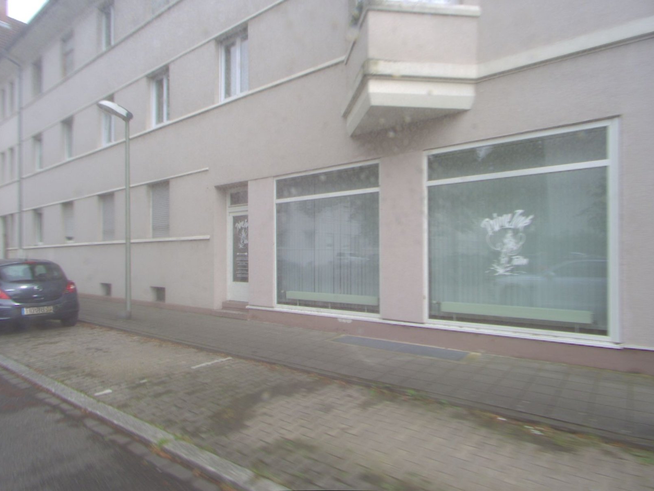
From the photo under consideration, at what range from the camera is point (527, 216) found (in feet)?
19.0

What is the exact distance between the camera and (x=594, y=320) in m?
5.20

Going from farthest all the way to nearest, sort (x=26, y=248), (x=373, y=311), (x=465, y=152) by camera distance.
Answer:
(x=26, y=248) → (x=373, y=311) → (x=465, y=152)

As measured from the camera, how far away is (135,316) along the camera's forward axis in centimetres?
944

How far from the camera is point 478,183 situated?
608cm

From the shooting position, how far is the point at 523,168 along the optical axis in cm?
581

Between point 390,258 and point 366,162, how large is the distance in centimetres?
168

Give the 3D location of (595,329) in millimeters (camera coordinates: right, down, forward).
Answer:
(3535, 1066, 5265)

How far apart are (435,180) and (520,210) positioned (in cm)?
147

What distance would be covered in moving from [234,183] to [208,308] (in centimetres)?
292

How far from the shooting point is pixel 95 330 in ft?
26.8

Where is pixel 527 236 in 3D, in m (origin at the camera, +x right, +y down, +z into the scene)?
(2.88, -0.13, 5.75)

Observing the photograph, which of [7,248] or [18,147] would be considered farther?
[7,248]

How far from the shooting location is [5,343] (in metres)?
7.09

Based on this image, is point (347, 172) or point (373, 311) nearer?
point (373, 311)

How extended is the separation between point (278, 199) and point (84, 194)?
9.30m

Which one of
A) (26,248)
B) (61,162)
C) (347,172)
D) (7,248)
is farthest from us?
(7,248)

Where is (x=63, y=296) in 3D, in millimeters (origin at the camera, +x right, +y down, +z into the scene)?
(-5507, 1022, 8369)

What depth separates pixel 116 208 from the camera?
41.6 feet

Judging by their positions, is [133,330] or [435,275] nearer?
[435,275]

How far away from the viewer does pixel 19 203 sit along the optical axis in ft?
60.5

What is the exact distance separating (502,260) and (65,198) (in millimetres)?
15643

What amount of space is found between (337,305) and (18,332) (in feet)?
20.9
